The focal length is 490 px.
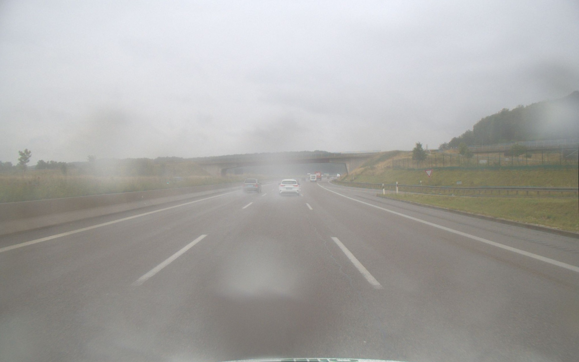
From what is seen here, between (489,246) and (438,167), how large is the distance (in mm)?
52296

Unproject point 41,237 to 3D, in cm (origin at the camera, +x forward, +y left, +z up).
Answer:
(1212, 629, -141)

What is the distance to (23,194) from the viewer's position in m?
13.8

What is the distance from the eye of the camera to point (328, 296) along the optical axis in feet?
20.9

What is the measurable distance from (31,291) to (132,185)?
1851 centimetres

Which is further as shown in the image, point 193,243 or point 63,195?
point 63,195

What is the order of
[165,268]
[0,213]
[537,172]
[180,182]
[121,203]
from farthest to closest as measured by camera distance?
[537,172]
[180,182]
[121,203]
[0,213]
[165,268]

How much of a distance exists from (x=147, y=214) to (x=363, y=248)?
490 inches

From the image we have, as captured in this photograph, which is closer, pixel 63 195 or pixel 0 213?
pixel 0 213

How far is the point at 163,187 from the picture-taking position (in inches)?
1159

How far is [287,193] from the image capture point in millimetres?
40979

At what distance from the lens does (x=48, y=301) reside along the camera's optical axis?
593cm

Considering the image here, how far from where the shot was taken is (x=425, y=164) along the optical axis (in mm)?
61831

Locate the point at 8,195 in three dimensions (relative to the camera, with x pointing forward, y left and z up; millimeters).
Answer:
(13164, 7723, -441)

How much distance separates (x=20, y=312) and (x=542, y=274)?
7620 millimetres

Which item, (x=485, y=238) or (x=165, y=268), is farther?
(x=485, y=238)

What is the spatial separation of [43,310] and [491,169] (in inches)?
2201

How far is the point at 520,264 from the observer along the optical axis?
29.5 ft

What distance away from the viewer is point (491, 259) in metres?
9.55

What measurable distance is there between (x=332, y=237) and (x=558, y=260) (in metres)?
5.30

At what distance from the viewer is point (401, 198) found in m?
37.2

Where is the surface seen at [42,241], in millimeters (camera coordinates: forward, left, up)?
(11804, 6089, -1463)

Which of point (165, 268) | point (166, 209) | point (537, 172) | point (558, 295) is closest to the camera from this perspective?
point (558, 295)
